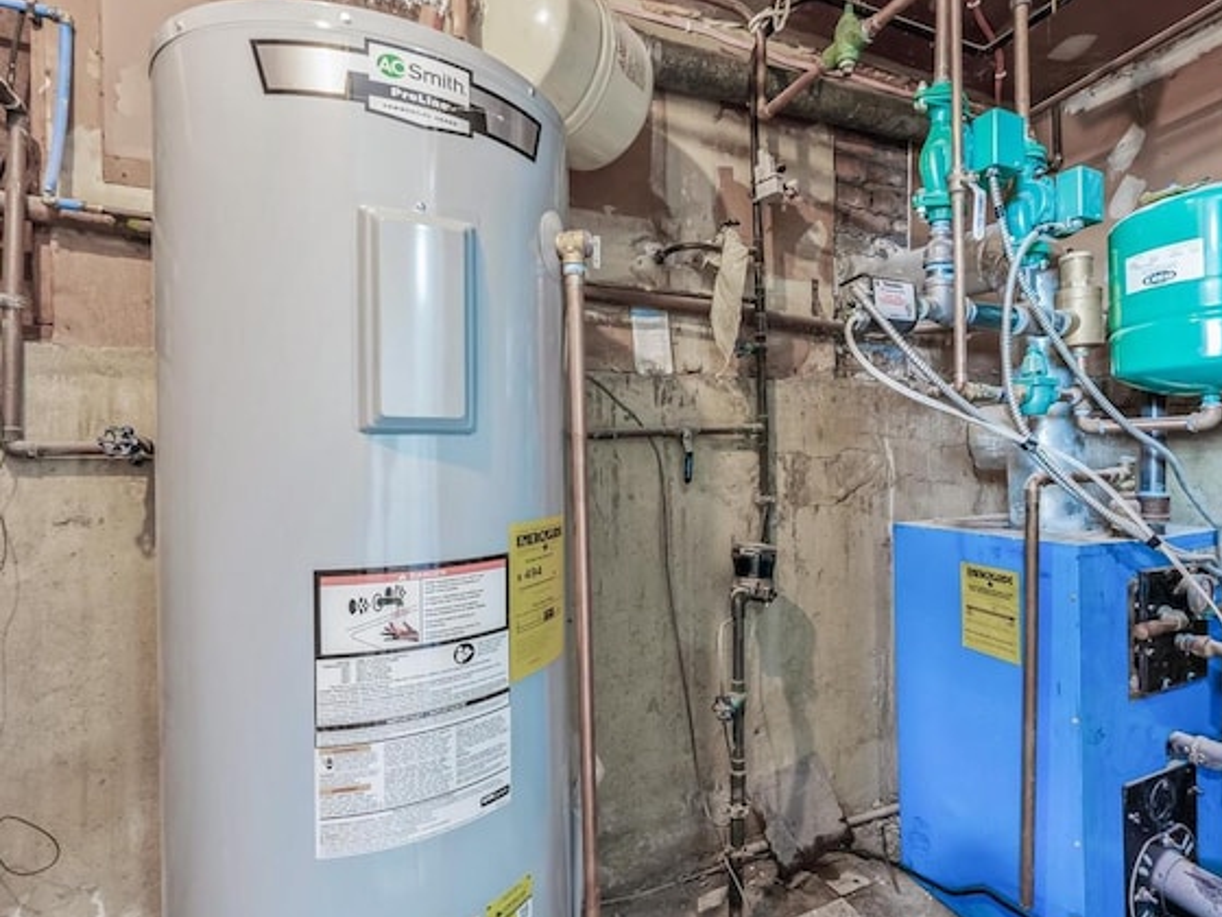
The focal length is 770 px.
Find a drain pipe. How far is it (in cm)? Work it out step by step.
Position in the image: (760, 293)
Endpoints: (756, 31), (764, 542)
Size in the image = √((764 - 756)² + (542 - 31)²) = 511 px
Real size ≈ 97.0 cm
Distance = focal length × real size / size in the image = 770 × 97.0 / 511 = 146.2 cm
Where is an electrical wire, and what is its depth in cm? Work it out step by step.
Position in the image: (671, 594)
Endpoints: (605, 385), (714, 826)
Size in the image = √((714 - 605)² + (826 - 385)²) = 454 px
Real size ≈ 86.2 cm
Distance = focal length × real size / size in the image = 770 × 86.2 / 454 = 146.2 cm
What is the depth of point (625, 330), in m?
1.44
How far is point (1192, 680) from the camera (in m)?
1.28
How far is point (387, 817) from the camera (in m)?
0.78
